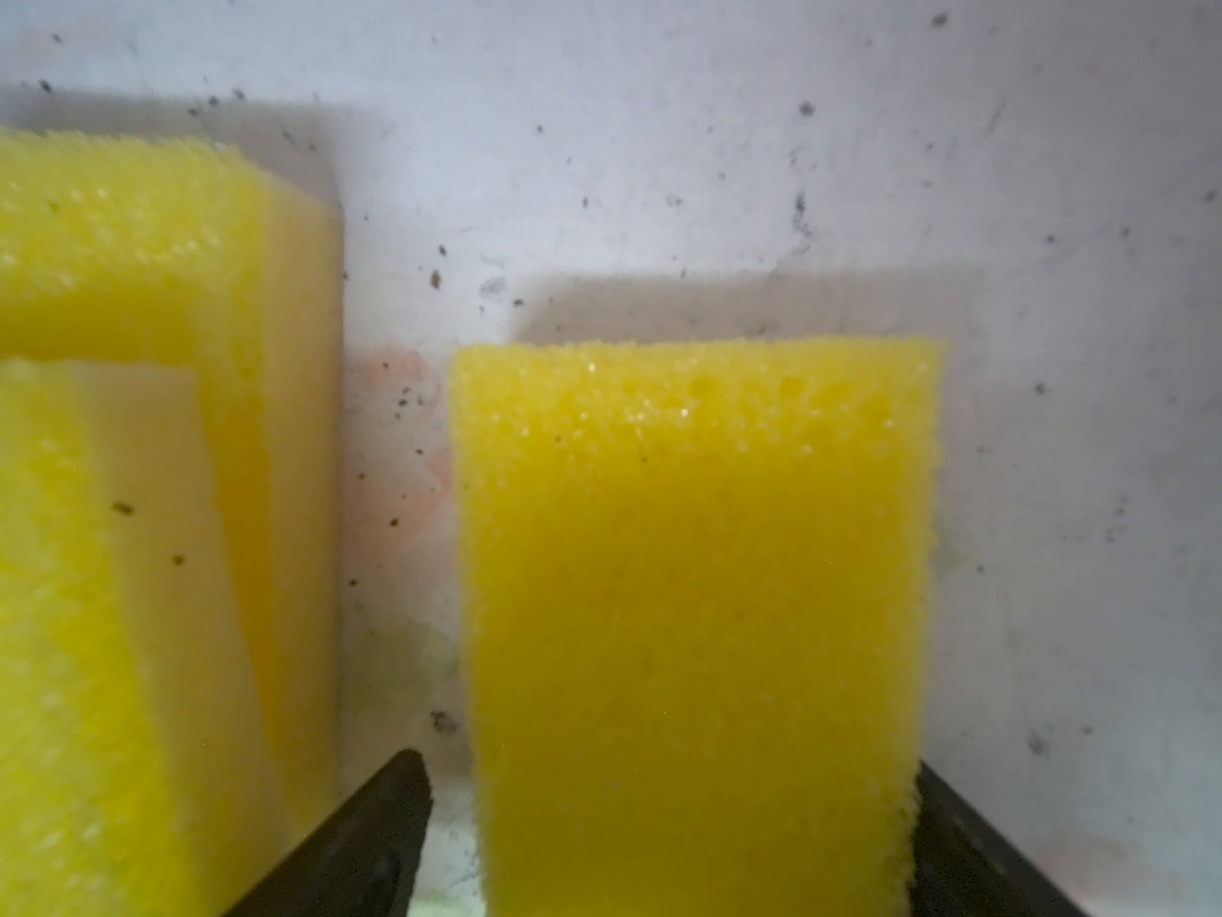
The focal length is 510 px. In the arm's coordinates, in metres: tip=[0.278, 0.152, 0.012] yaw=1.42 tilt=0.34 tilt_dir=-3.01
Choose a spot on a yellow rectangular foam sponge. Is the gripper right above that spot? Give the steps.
Yellow rectangular foam sponge: at (107, 797)
Spot straight below the gripper: (654, 773)
Offset right in the image ≈ -0.060 m
Offset up in the image ≈ 0.021 m, ignoring height (the point only appears below the landing spot because of the viewpoint)
Image right, in the arm's axes = (cos(yaw), sin(yaw)) = (cos(1.42), sin(1.42)) = (0.150, 0.989)
Image up, in the arm's axes = (-sin(yaw), cos(yaw)) = (-0.989, 0.150)
Move = offset right × image right + offset up × image up = -0.060 × (0.150, 0.989) + 0.021 × (-0.989, 0.150) = (-0.030, -0.056) m
Target = tip + move = (0.278, 0.152) + (-0.030, -0.056) = (0.248, 0.096) m
Distance to move = √((-0.030)² + (-0.056)²) = 0.064 m
Lined up (within 0.02 m)? 0.064 ≥ 0.02, so no
